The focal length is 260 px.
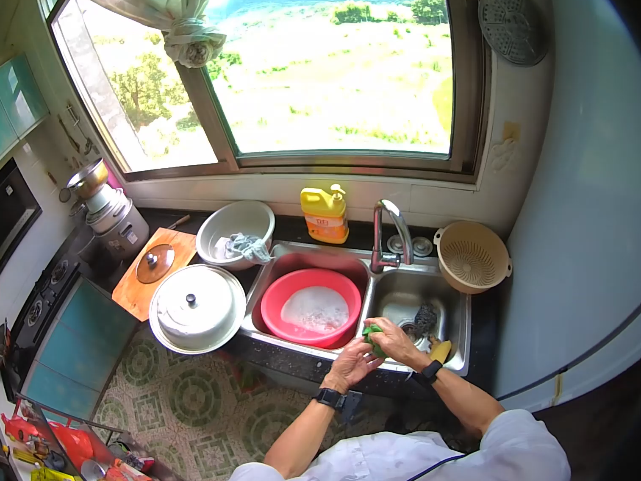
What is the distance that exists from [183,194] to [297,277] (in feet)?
2.357

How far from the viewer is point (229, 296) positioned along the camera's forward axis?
0.781 metres

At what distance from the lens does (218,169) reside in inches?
38.33

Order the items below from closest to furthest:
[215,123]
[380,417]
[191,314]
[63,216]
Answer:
1. [191,314]
2. [215,123]
3. [380,417]
4. [63,216]

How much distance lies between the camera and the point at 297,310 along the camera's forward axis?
0.967m

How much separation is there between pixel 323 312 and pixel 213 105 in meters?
0.846

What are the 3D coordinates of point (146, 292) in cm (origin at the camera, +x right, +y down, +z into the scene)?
(-70.9, 22.6, 88.4)

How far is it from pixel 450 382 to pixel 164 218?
1.413m

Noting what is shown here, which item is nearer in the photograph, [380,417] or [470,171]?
[470,171]

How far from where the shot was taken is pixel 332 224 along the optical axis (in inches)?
34.61

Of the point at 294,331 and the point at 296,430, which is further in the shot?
the point at 294,331

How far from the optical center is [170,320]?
26.35 inches

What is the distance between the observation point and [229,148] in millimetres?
875

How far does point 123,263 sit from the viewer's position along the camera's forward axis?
1.258 m

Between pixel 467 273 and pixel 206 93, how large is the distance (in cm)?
106.7

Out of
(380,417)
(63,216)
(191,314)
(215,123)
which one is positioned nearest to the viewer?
(191,314)

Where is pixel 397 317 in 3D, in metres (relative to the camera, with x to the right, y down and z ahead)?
(0.297, 0.291, 0.930)

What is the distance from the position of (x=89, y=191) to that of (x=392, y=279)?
4.355ft

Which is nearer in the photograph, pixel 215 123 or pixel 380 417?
pixel 215 123

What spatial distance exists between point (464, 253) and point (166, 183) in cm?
138.1

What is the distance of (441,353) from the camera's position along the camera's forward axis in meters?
0.697

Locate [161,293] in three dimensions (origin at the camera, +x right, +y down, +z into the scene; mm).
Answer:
(-520, 186, 733)

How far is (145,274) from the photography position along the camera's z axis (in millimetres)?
932
